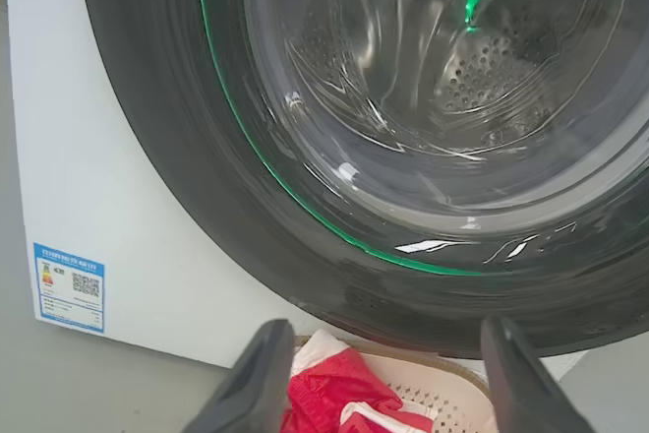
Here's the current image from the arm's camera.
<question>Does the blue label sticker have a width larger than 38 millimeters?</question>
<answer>yes</answer>
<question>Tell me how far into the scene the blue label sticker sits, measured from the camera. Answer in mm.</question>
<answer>474 millimeters</answer>
